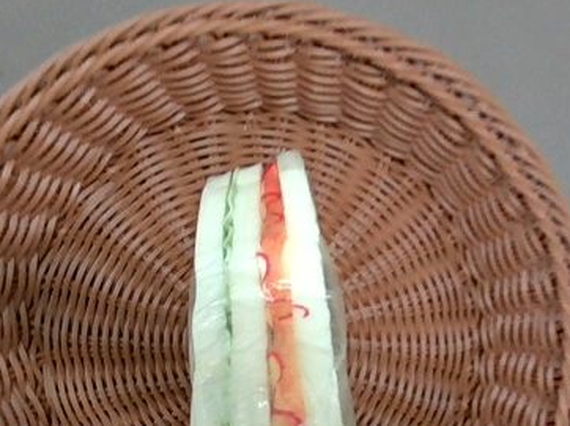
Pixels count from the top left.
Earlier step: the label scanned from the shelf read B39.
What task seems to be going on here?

Placing or picking up wrapped food

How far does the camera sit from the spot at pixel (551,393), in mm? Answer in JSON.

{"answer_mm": 251}

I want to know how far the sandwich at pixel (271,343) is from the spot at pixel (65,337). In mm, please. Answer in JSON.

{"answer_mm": 136}

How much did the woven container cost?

The photo doesn't show what it cost, so I can't tell.

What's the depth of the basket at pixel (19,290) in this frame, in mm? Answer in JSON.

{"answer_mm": 289}

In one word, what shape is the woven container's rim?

Round

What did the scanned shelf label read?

The scanned shelf label read B39.

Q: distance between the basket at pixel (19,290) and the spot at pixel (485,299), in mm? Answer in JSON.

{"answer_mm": 221}

